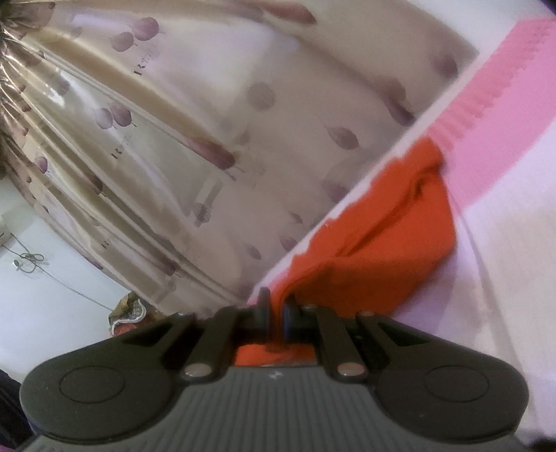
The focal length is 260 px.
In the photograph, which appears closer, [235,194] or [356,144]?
[356,144]

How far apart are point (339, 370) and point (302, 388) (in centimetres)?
1.1

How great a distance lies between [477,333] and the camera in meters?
0.141

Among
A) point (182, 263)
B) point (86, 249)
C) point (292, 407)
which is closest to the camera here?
point (292, 407)

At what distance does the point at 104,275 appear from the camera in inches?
53.16

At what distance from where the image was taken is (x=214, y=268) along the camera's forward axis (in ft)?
3.015

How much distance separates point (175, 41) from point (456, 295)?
820 millimetres

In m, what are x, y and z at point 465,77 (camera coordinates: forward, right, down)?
(0.369, 0.398, -0.340)

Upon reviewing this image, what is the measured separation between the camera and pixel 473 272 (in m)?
0.183

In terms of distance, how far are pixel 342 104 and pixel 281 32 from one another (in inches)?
8.97

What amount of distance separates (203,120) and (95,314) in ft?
4.511

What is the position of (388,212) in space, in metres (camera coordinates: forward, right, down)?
(0.359, 0.161, -0.034)

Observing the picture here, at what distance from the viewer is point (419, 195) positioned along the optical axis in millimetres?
332

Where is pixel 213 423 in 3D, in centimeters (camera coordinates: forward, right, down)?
(3.9, -1.3, 3.6)

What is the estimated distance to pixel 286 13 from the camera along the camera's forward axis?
1.374ft

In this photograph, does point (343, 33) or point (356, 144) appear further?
point (356, 144)

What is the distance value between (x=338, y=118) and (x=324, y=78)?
0.103m

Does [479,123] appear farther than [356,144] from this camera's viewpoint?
No

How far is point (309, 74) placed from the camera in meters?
0.508

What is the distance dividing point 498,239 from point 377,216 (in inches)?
8.39

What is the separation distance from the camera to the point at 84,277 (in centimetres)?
130.1

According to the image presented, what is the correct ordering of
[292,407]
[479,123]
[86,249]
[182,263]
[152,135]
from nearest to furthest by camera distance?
[292,407]
[479,123]
[152,135]
[182,263]
[86,249]

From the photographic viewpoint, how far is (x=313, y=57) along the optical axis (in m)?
0.481
